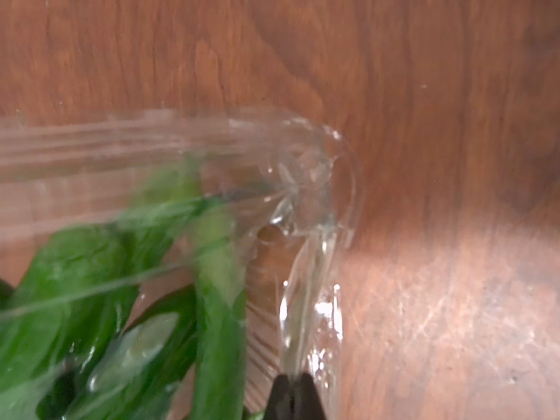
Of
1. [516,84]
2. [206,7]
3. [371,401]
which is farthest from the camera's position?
[371,401]

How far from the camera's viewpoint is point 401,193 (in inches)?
4.72

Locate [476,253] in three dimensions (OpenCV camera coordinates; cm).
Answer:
(6.7, 1.3, 11.8)

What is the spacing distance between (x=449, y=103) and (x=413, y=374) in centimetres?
9.6

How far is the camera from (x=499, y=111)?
0.104m

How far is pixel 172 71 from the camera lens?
13.2cm

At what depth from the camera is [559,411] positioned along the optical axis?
0.126 m

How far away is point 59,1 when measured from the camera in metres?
0.137

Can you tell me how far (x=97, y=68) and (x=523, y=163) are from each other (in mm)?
158

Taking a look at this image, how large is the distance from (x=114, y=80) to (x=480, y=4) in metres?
0.132

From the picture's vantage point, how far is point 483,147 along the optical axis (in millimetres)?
108

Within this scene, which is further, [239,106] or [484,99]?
[239,106]

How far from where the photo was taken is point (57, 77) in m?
0.147

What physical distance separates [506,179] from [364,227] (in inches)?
1.88

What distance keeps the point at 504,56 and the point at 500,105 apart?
1.4 cm

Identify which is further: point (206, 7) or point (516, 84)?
point (206, 7)

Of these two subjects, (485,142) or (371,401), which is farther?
(371,401)

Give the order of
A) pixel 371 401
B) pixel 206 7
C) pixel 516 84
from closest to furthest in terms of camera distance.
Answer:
pixel 516 84 → pixel 206 7 → pixel 371 401

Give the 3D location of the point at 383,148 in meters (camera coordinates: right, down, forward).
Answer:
(0.035, -0.020, 0.117)

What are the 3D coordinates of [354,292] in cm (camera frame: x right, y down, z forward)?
(2.9, 2.9, 13.6)

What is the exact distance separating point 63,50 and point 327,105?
0.110 meters

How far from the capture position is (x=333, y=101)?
0.118 metres

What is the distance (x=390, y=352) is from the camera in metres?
0.139
